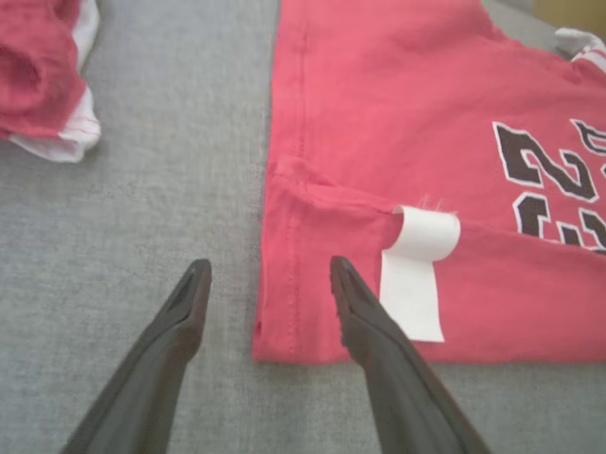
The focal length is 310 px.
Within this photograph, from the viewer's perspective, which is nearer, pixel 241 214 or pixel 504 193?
pixel 241 214

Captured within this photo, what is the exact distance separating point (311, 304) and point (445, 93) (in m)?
0.165

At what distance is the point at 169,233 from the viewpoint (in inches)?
4.60

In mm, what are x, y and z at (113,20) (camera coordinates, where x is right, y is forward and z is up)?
(-98, 151, 108)

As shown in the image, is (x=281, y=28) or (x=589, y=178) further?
(x=589, y=178)

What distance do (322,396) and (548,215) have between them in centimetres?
16.9

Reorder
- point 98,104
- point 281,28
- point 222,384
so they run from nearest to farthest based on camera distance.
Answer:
point 222,384 → point 98,104 → point 281,28

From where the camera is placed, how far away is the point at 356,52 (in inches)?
7.56

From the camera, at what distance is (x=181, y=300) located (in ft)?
0.259

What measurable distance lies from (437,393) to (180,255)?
0.094 metres

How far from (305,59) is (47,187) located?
14.2 centimetres

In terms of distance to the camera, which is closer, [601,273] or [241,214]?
[241,214]

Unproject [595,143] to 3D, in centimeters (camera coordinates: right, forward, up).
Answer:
(21.1, 23.9, 6.0)

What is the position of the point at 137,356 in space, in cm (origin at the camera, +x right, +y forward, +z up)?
(-3.5, 6.1, -2.8)

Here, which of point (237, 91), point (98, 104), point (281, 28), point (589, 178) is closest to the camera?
point (98, 104)

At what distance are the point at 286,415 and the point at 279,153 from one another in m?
0.107

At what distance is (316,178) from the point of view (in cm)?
13.8

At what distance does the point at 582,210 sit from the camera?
20.4 centimetres

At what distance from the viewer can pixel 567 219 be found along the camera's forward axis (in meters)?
0.195

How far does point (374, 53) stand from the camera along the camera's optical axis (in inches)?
7.77

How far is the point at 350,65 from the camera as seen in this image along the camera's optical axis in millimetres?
185

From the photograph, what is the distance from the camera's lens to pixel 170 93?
14.2 cm

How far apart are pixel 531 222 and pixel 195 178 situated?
181 millimetres
